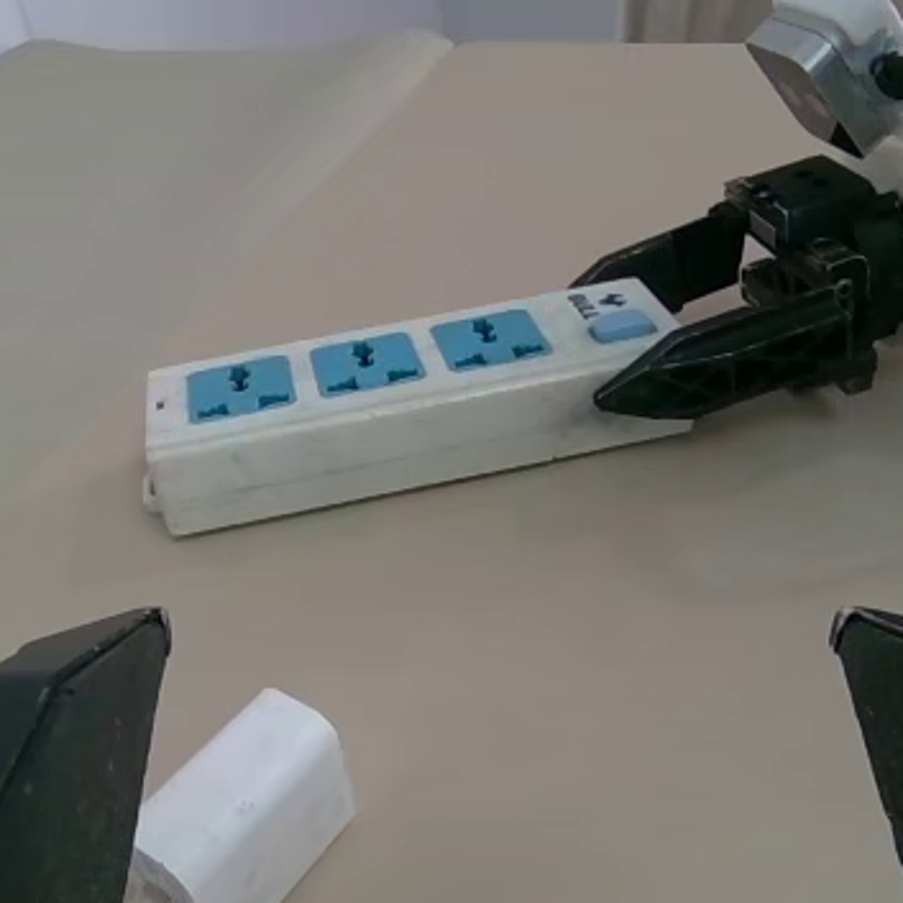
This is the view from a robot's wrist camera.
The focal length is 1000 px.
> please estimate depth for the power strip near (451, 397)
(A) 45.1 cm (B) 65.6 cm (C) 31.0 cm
C
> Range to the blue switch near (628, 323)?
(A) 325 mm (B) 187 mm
A
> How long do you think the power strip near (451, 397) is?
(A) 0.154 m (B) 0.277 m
A
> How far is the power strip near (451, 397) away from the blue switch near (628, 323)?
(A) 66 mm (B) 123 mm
A
